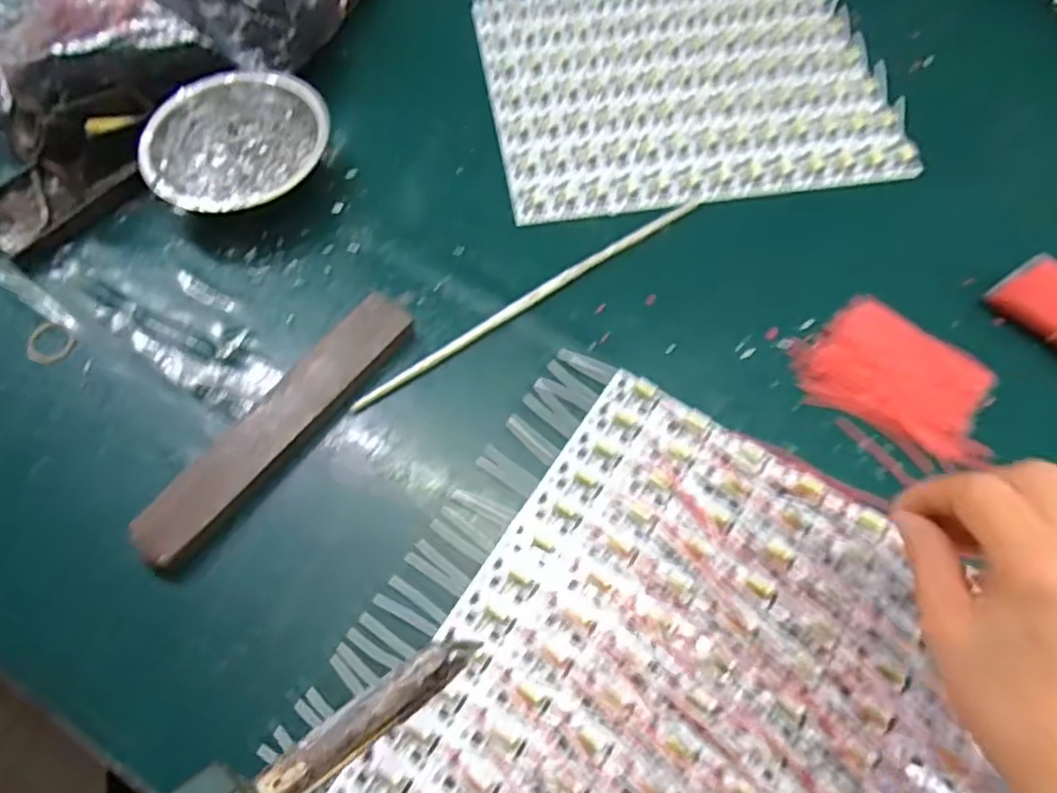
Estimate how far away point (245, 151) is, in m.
0.448
